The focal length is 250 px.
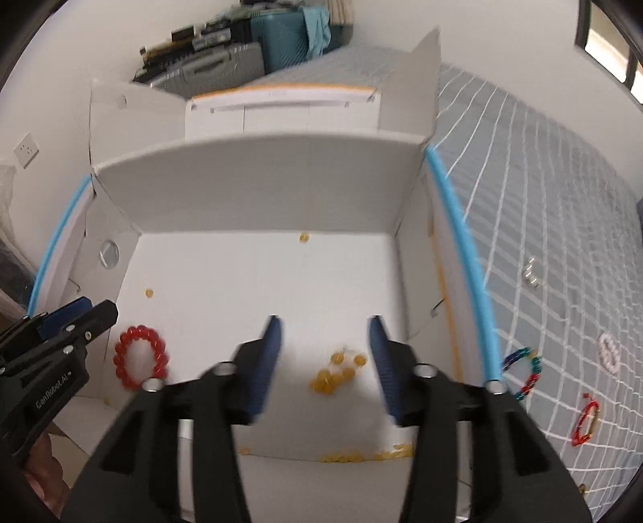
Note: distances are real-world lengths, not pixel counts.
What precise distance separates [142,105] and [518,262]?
1.817 ft

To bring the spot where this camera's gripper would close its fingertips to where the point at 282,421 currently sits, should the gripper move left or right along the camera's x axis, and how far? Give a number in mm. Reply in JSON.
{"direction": "left", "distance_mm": 38}

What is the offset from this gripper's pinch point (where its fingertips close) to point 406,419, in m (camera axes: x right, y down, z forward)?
(0.023, 0.012, -0.066)

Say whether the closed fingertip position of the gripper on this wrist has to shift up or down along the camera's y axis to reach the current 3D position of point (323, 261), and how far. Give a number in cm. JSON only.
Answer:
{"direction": "up", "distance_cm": 3.7}

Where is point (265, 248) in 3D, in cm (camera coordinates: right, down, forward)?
(-6.5, -1.4, 25.1)

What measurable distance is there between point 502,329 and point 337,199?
21.5cm

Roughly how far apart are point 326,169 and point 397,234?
10.8 centimetres

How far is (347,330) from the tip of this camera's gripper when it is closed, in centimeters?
8.4

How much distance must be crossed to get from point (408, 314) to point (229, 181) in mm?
199

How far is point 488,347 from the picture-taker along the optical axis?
91 millimetres

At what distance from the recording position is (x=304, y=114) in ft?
1.149

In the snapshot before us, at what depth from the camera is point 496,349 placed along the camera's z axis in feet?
0.293

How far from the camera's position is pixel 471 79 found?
2.079 feet

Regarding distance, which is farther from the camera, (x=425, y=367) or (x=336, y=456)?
(x=336, y=456)

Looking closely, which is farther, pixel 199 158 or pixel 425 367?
pixel 199 158

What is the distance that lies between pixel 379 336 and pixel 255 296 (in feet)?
0.493

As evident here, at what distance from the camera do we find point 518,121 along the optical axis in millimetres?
533

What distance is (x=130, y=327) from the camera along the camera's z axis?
7.77 inches

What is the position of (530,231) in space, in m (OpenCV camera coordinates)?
(0.317, -0.048, 0.292)

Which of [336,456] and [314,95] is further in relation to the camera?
[314,95]

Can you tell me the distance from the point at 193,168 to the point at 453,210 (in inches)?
8.08

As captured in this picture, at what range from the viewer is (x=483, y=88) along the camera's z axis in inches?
23.97

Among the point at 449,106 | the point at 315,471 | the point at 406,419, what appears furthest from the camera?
the point at 449,106

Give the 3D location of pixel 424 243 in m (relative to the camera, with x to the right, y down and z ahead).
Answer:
(0.072, -0.014, 0.176)

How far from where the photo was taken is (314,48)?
714mm

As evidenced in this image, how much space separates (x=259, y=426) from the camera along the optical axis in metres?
0.165

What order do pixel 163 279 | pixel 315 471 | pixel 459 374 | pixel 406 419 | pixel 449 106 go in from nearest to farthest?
pixel 406 419, pixel 459 374, pixel 315 471, pixel 163 279, pixel 449 106
